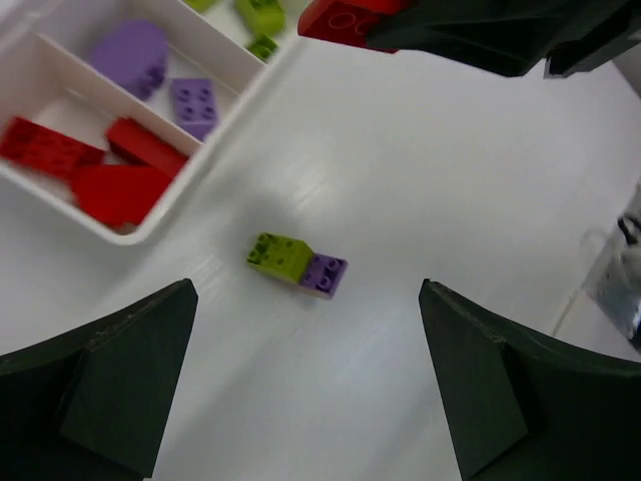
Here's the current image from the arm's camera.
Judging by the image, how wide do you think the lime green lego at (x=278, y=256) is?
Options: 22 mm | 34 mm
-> 34 mm
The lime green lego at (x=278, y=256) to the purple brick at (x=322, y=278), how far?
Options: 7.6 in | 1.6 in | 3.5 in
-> 1.6 in
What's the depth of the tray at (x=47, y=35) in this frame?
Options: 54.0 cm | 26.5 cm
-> 26.5 cm
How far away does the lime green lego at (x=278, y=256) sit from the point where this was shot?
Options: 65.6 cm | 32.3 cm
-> 32.3 cm
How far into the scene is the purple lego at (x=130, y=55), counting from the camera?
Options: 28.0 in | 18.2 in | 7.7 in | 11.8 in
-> 11.8 in
